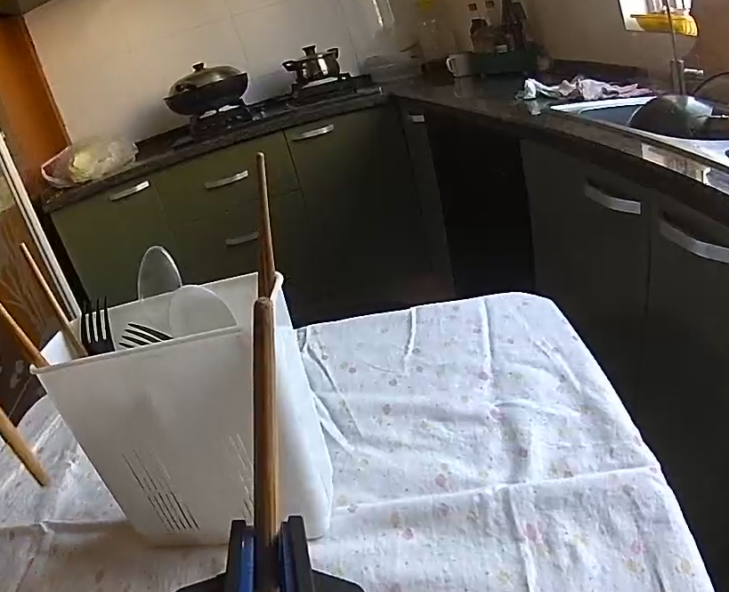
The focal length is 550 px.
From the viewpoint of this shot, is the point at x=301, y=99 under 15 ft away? yes
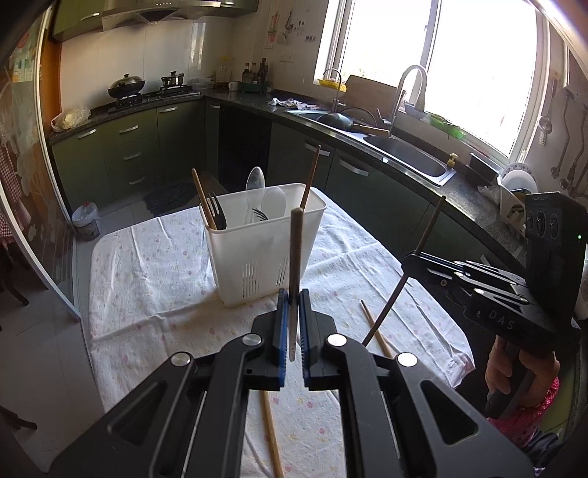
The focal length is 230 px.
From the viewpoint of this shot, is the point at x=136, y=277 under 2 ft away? yes
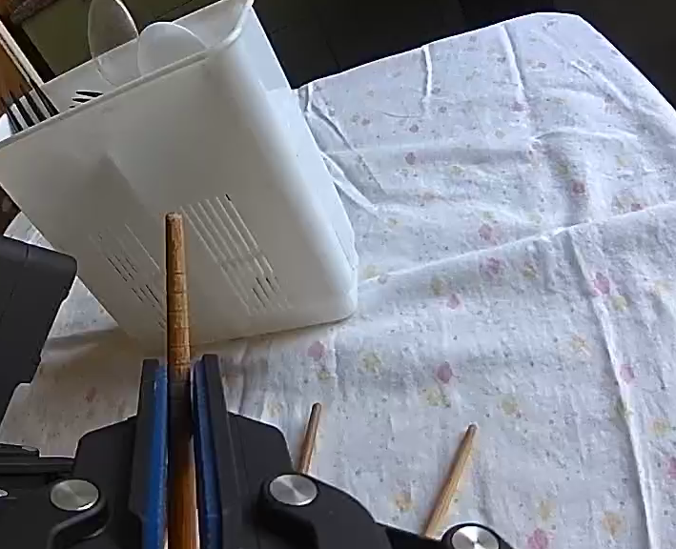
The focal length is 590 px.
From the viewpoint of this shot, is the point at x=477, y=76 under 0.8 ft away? no
